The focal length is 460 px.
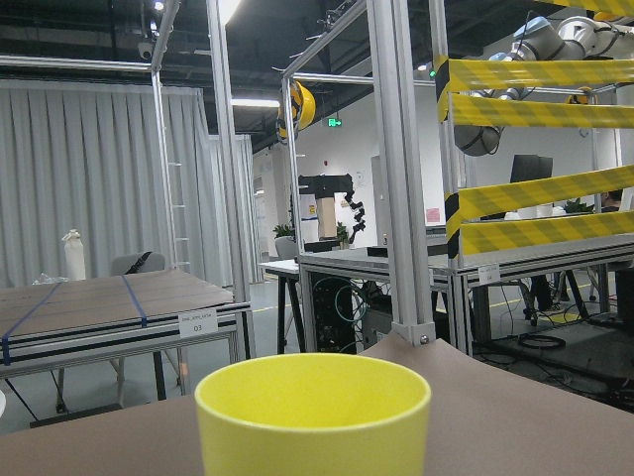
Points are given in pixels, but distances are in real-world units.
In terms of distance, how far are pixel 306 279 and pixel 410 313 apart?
1903 millimetres

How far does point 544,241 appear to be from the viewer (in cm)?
150.4

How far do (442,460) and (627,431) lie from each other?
11.9 centimetres

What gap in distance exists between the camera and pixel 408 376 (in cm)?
19.7

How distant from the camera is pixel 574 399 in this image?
1.098 feet

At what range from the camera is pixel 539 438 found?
11.27 inches

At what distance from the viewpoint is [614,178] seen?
5.484 feet

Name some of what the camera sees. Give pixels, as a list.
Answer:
- yellow cup [312,412]

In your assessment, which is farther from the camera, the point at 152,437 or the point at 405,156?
the point at 405,156

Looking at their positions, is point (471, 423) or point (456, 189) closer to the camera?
point (471, 423)

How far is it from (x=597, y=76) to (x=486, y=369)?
1.652 m

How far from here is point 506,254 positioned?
1.517 meters

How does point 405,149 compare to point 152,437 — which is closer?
point 152,437

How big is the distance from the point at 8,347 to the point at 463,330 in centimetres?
109.3

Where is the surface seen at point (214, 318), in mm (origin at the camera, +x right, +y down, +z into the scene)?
(-226, 174, 1015)

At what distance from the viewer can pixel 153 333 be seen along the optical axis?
95.6 cm

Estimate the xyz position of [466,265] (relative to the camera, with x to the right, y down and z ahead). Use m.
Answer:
(0.438, 0.074, 1.352)

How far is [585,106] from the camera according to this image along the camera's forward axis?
62.78 inches
